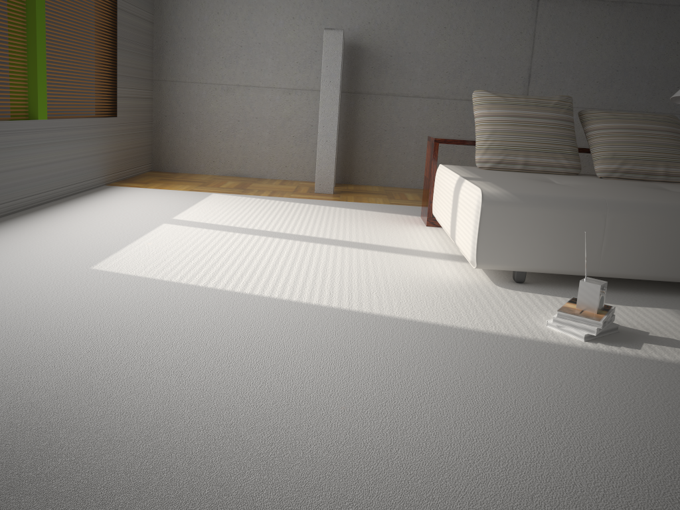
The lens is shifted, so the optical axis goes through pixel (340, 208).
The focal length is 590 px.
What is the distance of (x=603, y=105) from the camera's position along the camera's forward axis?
22.7ft

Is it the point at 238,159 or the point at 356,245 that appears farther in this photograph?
the point at 238,159

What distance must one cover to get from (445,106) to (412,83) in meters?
0.48

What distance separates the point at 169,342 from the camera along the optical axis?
2.19 metres

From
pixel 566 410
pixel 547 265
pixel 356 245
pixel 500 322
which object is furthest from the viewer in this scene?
pixel 356 245

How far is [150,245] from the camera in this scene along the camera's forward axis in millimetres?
3593

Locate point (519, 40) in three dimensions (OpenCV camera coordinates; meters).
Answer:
(2.09, -1.95, 6.83)

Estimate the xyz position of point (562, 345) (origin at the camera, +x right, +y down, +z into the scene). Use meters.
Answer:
(0.92, 0.57, 2.41)

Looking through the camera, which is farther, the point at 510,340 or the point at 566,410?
the point at 510,340

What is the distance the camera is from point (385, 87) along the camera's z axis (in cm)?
695

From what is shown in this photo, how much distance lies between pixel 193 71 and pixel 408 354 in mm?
5577

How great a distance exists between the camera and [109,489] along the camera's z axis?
1.36 m

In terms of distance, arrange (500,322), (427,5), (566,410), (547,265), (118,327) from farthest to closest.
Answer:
(427,5)
(547,265)
(500,322)
(118,327)
(566,410)

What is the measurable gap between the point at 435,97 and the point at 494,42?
92 cm

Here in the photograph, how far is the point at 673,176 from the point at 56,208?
4.62 meters

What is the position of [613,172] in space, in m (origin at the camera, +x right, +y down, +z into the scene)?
(1.98, -0.26, 4.25)

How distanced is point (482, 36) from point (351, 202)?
2697 mm

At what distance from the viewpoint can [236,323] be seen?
7.93 feet

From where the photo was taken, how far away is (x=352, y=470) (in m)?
1.49

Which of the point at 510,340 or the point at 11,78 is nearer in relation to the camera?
the point at 510,340

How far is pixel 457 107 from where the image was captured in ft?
22.9

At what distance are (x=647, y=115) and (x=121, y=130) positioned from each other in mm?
4925

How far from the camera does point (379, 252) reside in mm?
3807
